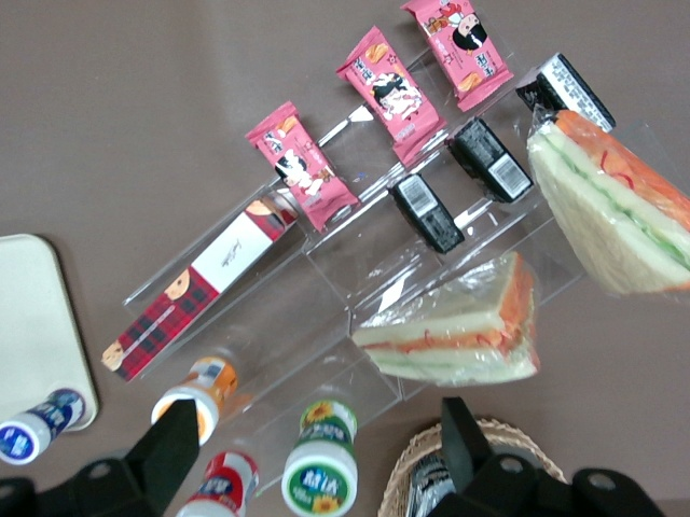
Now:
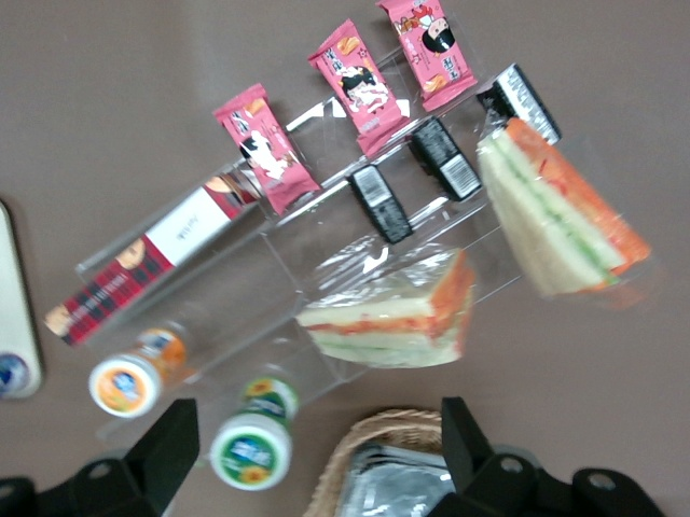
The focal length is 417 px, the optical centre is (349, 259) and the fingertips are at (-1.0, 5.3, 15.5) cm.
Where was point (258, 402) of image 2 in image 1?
[320, 428]
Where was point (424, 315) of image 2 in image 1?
[494, 329]
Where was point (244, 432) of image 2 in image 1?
[311, 461]
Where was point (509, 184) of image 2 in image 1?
[567, 181]
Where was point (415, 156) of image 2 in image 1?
[458, 160]
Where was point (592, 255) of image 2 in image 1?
[674, 250]
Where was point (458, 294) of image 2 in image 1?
[522, 301]
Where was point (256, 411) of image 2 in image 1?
[319, 438]
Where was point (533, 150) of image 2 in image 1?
[590, 142]
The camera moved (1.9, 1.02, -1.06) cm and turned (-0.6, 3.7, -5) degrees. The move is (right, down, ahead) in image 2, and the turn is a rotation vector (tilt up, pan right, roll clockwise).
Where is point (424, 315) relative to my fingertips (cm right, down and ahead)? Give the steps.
Same point in image 1: (494, 329)
Lens distortion: small
Corrected for the turn = (494, 329) rotated by (0.6, -3.7, 5) degrees = (458, 334)
Shift in x = 458 − 424 = 34 px
Pixels from centre = 458 − 349 = 109 px
Depth = (focal length × move right − pixels from centre × move ahead) ÷ shift = (417 × 1.9 − 109 × (-1.06)) ÷ 34 = (792.3 − (-115.54)) ÷ 34 = 907.84 ÷ 34 = 26.7 cm
Right of the camera = (x − centre x) × depth ÷ focal length = (424 − 349) × 26.7 ÷ 417 = 4.8 cm
Down from the camera = (y − centre y) × depth ÷ focal length = (315 − 259) × 26.7 ÷ 417 = 3.6 cm
Offset = (right, down, depth) − fingertips = (4.8, 3.6, 26.7) − (-1.0, 5.3, 15.5) = (5.8, -1.7, 11.2) cm
Would closing now pinch that exact spot? no
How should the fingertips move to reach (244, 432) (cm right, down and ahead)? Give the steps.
Same point in image 1: (311, 461)
Lens distortion: small
Corrected for the turn = (311, 461) rotated by (0.6, -3.7, 5) degrees = (267, 452)
Shift in x = 267 − 244 = 23 px
Pixels from centre = 267 − 349 = -82 px
Depth = (focal length × move right − pixels from centre × move ahead) ÷ shift = (417 × 1.9 − (-82) × (-1.06)) ÷ 23 = (792.3 − 86.92) ÷ 23 = 705.38 ÷ 23 = 30.7 cm
Right of the camera ≈ -7.8 cm
Down from the camera ≈ 12.9 cm
Offset = (right, down, depth) − fingertips = (-7.8, 12.9, 30.7) − (-1.0, 5.3, 15.5) = (-6.8, 7.6, 15.2) cm
Would closing now pinch that exact spot? no
